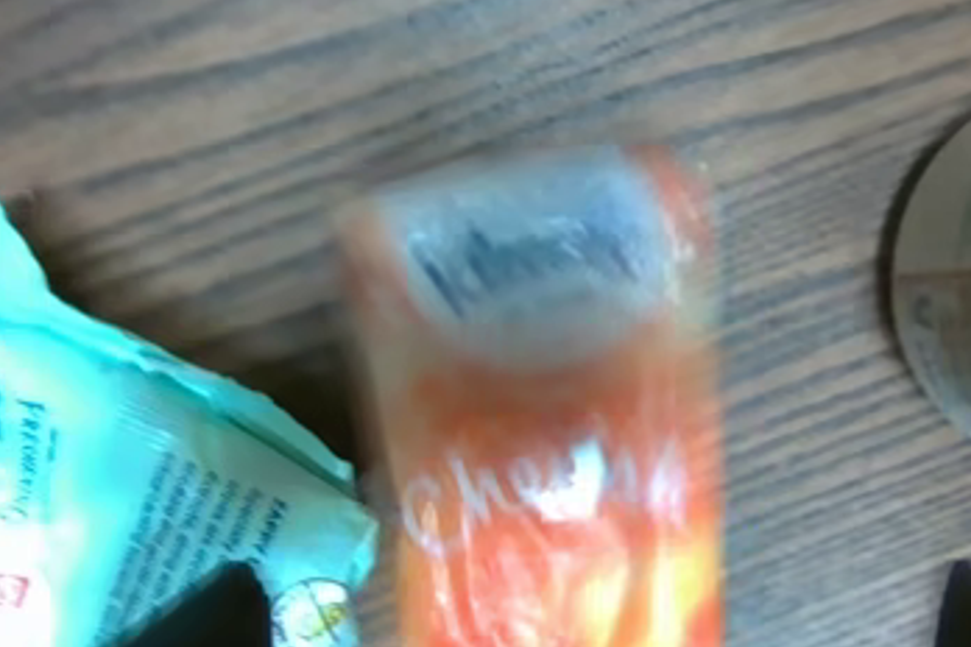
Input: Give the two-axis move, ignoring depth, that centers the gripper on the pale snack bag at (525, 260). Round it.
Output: Left 1 centimeter, then up 2 centimeters.
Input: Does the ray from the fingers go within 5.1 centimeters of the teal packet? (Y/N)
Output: N.
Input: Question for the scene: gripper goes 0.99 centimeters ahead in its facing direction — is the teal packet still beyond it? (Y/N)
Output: Y.
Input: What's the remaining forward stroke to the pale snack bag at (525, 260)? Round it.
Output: About 4 centimeters.
